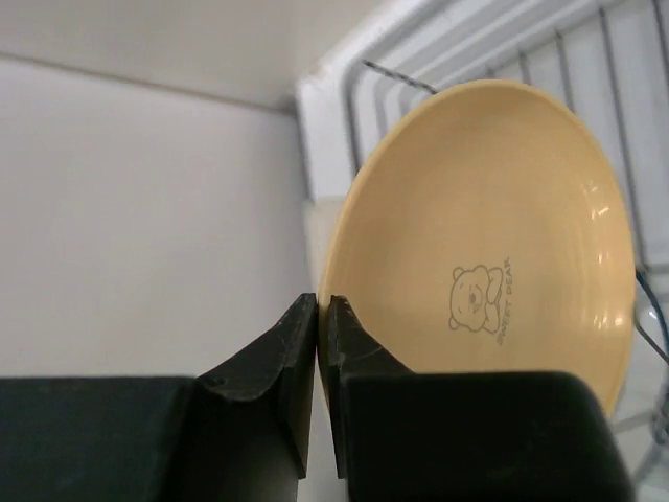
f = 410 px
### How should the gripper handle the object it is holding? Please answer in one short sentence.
It should keep a firm but gentle hold on the rim and move slowly to avoid striking the wire rack.

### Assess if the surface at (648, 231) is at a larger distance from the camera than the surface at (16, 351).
Nope

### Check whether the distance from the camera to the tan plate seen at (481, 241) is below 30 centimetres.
Yep

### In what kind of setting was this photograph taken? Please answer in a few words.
Beside a wire rack, indoors

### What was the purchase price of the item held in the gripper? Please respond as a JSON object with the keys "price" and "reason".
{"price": null, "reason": "The price cannot be determined from the photograph."}

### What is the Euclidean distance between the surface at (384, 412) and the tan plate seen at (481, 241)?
17.5 centimetres

